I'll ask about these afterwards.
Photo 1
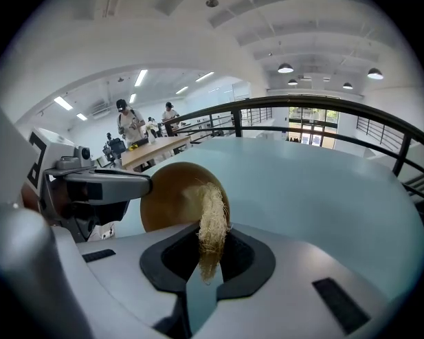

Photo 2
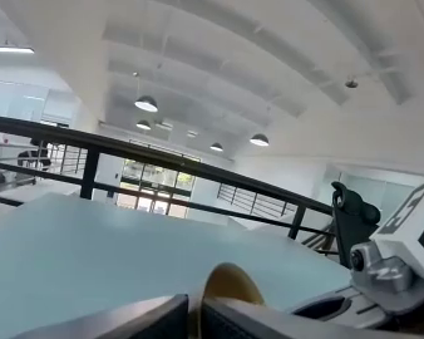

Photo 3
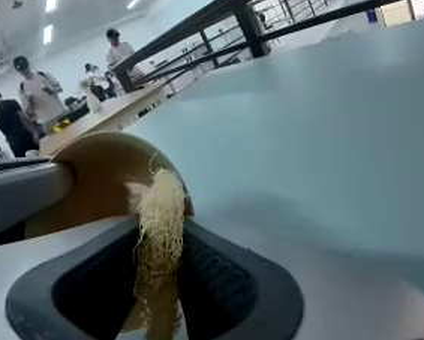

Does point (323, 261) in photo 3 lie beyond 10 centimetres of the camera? Yep.
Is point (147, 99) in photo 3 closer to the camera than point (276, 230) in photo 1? Nope.
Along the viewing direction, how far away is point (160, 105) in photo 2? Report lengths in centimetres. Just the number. 621.2
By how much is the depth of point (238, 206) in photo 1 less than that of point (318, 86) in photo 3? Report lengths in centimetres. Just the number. 12.6
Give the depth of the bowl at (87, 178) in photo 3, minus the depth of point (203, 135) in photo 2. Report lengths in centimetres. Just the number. -711.7
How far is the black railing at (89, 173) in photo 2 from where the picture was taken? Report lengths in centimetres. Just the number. 79.7
